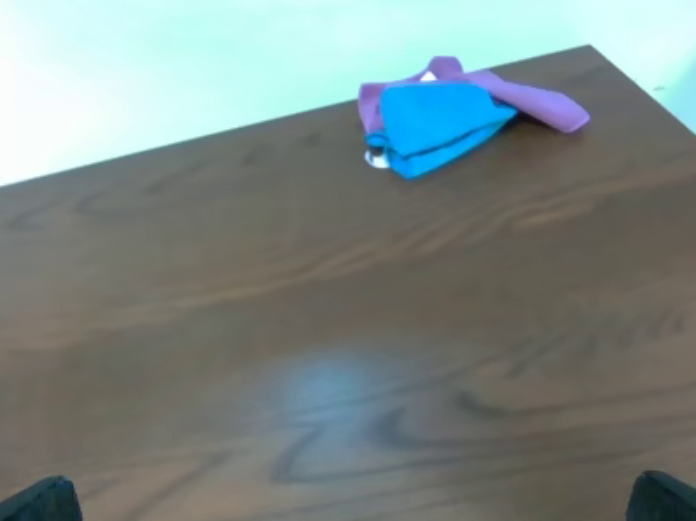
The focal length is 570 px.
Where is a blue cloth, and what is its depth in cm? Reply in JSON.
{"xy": [445, 116], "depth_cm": 69.6}
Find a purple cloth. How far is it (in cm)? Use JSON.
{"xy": [542, 104], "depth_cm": 70.7}
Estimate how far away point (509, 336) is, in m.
0.541
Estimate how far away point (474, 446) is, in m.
0.475
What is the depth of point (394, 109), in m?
0.721
